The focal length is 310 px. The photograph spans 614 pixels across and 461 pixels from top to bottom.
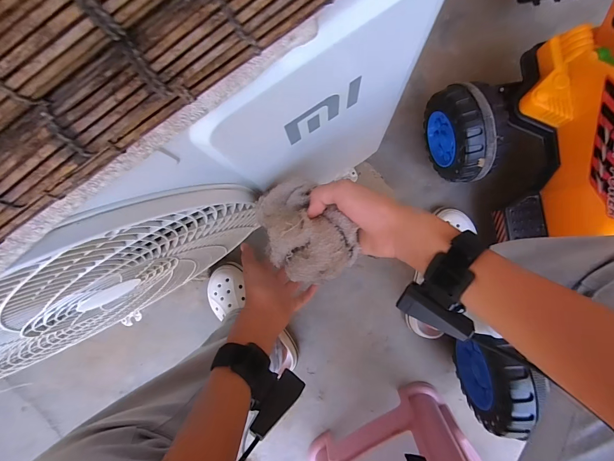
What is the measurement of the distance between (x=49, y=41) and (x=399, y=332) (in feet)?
2.479

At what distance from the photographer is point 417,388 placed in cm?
72.4

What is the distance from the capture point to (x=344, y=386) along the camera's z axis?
2.478ft

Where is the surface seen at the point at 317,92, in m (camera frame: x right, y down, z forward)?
(0.009, -0.117, 0.263)

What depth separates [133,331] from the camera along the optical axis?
0.796m

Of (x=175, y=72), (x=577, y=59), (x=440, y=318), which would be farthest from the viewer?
(x=577, y=59)

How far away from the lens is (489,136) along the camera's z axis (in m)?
0.550

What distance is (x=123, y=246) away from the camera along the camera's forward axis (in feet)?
0.991

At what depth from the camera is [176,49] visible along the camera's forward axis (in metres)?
0.126

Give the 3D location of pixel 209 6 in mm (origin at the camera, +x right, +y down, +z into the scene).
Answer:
(-39, -89, 124)

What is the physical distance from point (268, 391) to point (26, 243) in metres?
0.254

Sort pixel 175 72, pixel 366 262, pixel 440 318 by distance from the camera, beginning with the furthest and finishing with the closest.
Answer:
pixel 366 262 > pixel 440 318 > pixel 175 72

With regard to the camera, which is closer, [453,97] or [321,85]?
[321,85]

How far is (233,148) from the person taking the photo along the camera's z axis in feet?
0.868

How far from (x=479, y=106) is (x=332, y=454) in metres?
0.749

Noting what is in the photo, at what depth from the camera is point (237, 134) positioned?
0.817 feet

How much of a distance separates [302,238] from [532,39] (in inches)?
31.41

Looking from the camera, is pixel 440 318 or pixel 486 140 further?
pixel 486 140

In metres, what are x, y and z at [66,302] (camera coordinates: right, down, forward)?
(-0.285, 0.086, 0.368)

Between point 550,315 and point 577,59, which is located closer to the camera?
point 550,315

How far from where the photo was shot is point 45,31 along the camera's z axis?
108 mm

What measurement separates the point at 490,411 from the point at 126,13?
27.73 inches

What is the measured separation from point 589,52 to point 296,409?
89.6cm
